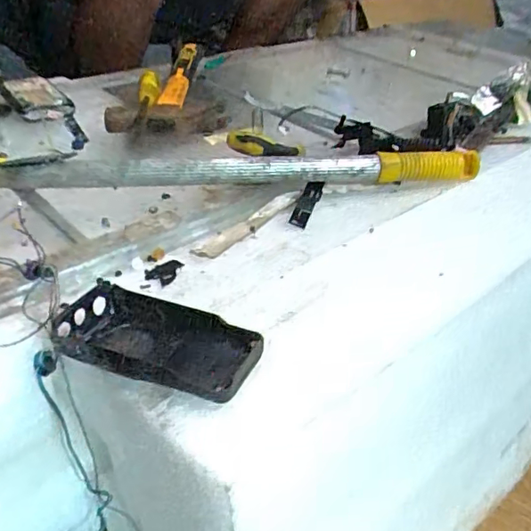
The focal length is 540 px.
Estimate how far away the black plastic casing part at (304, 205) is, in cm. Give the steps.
Endpoints: (318, 181), (294, 226)
True size ~ 4.8 cm
Apparent size = sqrt((318 - 294)**2 + (226 - 181)**2) = 51 px
Depth = focal length * true size / apparent size = 540 * 4.8 / 51 = 50.8 cm
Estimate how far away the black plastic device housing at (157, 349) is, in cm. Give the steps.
Endpoints: (58, 314), (250, 372)
True size ~ 12.2 cm
Apparent size = sqrt((250 - 58)**2 + (372 - 314)**2) = 201 px
Depth = focal length * true size / apparent size = 540 * 12.2 / 201 = 32.8 cm
